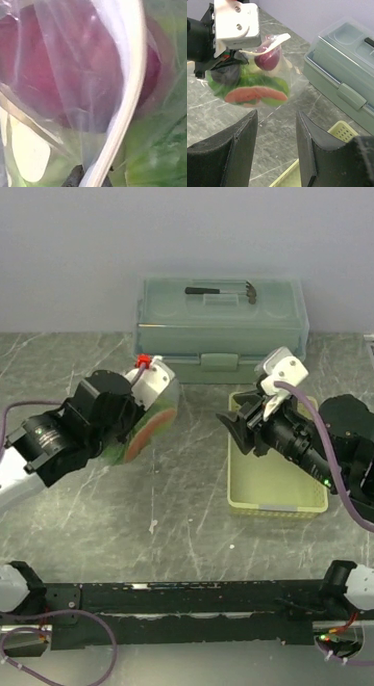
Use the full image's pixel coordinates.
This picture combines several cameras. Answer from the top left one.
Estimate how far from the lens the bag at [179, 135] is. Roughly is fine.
16 centimeters
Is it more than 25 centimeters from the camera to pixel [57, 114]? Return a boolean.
False
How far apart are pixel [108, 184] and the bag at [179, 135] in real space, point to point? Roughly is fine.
5 centimeters
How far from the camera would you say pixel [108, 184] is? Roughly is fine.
12 centimeters
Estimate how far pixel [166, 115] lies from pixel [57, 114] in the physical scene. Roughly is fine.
5 centimeters
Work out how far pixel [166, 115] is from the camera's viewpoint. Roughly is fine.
16 centimeters
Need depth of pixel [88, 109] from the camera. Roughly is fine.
14 centimeters
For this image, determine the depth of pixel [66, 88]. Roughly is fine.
14 centimeters
